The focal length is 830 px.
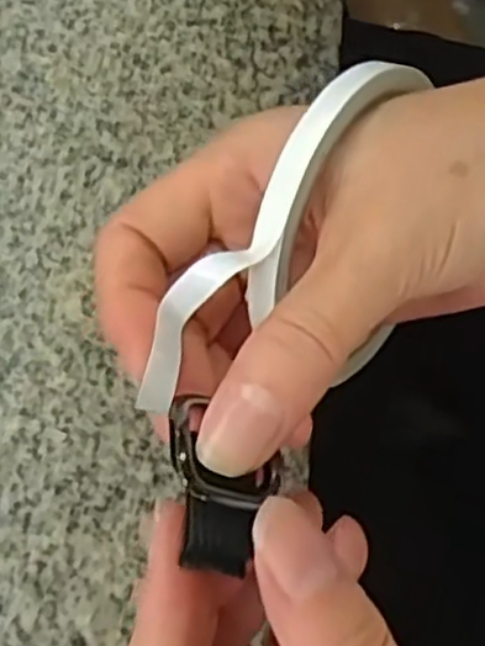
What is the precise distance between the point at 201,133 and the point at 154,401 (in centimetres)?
13.5

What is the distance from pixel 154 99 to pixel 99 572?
0.159m

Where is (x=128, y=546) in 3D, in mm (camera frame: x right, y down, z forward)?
(-34, 67, 257)

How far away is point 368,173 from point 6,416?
0.474 ft

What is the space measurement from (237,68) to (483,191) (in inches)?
5.39

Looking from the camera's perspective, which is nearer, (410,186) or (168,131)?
(410,186)

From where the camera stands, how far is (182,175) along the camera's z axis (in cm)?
20.6

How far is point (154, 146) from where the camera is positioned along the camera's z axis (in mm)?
286

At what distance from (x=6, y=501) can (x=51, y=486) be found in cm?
1.4

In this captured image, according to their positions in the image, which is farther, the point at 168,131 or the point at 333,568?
the point at 168,131

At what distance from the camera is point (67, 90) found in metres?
0.293

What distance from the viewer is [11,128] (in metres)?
0.290

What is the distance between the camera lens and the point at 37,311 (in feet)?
0.901

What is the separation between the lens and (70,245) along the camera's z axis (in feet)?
0.917

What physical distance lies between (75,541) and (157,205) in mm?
112

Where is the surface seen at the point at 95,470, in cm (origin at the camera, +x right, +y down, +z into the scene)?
(-4.5, 4.5, 26.3)

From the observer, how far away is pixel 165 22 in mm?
297

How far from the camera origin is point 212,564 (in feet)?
0.554

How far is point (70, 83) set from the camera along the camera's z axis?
11.57 inches

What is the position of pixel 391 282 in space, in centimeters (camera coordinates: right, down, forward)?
(3.3, -0.9, 18.2)
